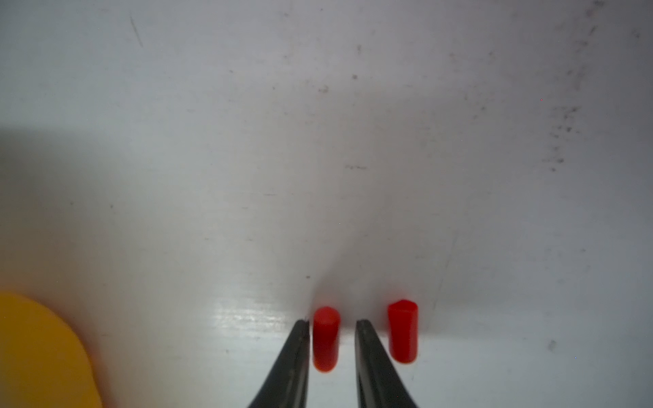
Operator: How should I move, left or right, to get my gripper in line with the red cap at pixel column 402, row 310?
Options: left | right
Robot: right
Operator: Determine the vertical component, in the gripper camera image, of the red cap at pixel column 402, row 310's offset from the gripper's pointing line. (in centimetres)
Robot: up by 0.7 centimeters
